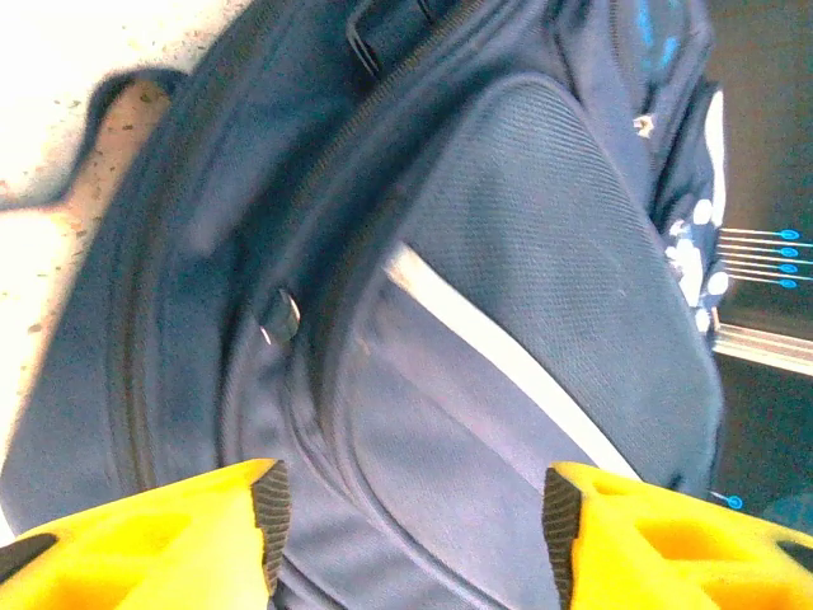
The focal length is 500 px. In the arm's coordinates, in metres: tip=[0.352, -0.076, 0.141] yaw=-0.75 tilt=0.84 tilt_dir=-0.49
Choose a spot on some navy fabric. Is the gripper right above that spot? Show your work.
Navy fabric: pixel (508, 318)
Going straight down, the gripper lands at: (194, 355)
Offset right in the image ≈ 0.082 m
Offset up in the image ≈ 0.008 m
Image right, in the arm's axes = (cos(yaw), sin(yaw)) = (cos(-0.75), sin(-0.75)) = (0.732, -0.682)
Image up, in the arm's axes = (-sin(yaw), cos(yaw)) = (0.682, 0.732)
Move = offset right × image right + offset up × image up = 0.082 × (0.732, -0.682) + 0.008 × (0.682, 0.732) = (0.065, -0.050) m
Target = tip + move = (0.352, -0.076) + (0.065, -0.050) = (0.417, -0.126) m
Length of the move = √(0.065² + (-0.050)²) = 0.082 m
Lined up (within 0.02 m)? 0.082 ≥ 0.02, so no
